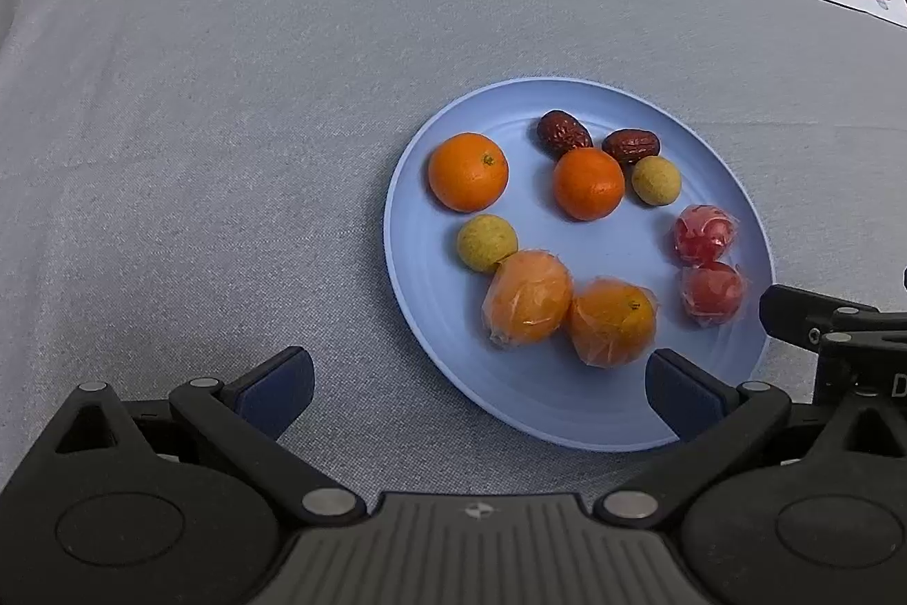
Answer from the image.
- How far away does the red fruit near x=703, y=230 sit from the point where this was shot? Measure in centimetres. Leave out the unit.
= 24.5
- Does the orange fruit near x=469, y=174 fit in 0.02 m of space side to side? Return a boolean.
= false
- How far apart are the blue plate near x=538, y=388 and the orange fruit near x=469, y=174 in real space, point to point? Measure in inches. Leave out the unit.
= 4.0
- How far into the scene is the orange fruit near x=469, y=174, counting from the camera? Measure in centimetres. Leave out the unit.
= 23.6
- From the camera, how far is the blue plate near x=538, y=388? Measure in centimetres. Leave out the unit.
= 21.3
